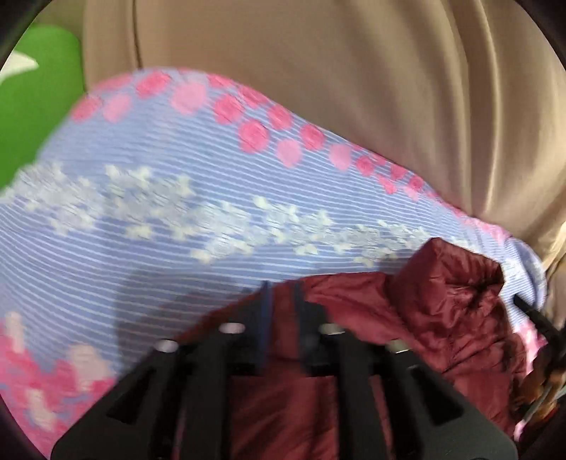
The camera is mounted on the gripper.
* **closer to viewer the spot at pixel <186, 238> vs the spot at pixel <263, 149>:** spot at pixel <186, 238>
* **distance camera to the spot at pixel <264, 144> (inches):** 7.2
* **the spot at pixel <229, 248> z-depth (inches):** 6.1
